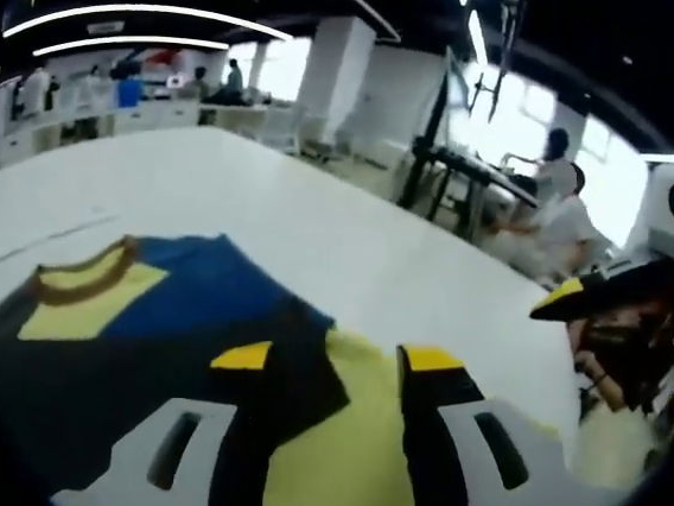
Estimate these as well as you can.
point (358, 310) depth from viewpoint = 22.0 centimeters
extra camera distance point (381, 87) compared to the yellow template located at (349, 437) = 372.4 centimeters
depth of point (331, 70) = 335.3 centimeters
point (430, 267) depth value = 31.8 centimeters
